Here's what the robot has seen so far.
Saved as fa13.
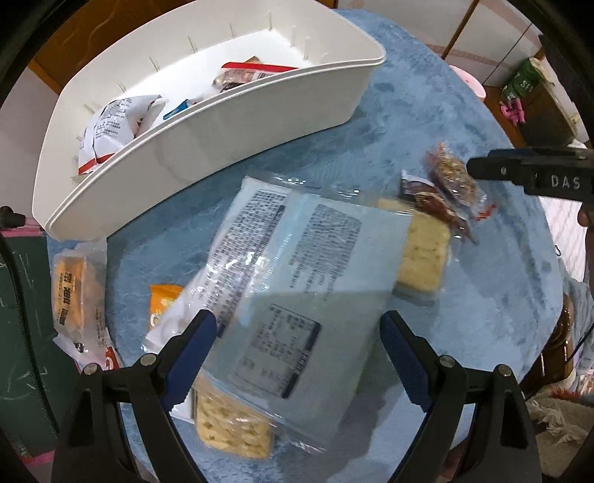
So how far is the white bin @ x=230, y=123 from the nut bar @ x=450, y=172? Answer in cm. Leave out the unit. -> 18.7
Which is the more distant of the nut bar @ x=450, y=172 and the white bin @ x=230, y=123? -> nut bar
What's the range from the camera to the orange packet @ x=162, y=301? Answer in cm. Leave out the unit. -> 15.4
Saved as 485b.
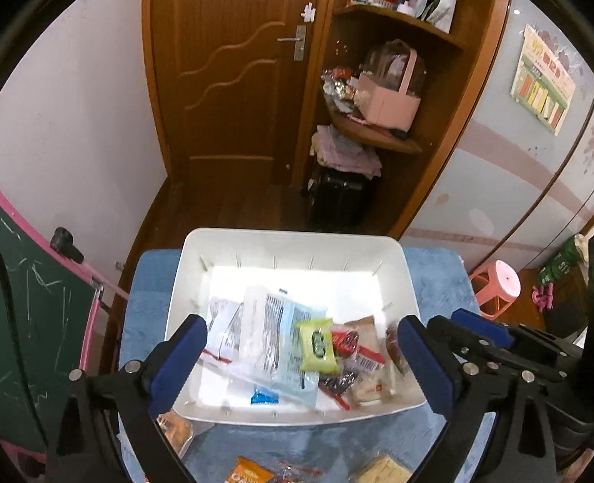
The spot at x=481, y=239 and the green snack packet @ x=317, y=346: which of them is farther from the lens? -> spot at x=481, y=239
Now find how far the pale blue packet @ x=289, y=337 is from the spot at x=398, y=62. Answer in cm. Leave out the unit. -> 80.4
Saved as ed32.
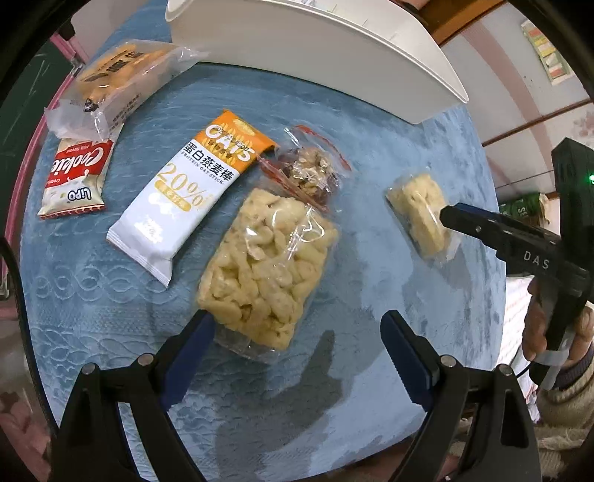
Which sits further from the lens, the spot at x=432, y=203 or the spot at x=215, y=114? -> spot at x=432, y=203
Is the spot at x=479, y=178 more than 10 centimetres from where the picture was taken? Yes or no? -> Yes.
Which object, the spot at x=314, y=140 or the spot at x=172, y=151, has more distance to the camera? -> spot at x=314, y=140
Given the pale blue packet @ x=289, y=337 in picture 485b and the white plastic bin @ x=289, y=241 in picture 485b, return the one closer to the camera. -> pale blue packet
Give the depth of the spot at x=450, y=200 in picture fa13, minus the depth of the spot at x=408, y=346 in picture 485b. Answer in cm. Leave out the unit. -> 7.2
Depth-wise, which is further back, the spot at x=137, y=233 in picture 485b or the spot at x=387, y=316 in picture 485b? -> spot at x=137, y=233 in picture 485b
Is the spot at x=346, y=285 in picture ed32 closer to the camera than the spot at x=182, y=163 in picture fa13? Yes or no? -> No.
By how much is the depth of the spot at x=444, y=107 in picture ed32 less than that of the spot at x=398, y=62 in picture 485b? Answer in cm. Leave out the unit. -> 35.9
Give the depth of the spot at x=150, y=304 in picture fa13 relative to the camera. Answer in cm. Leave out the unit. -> 15.3
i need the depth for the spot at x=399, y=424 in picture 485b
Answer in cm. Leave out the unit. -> 24.8
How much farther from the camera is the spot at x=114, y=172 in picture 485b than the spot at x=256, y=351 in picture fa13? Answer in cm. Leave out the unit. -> 71.0
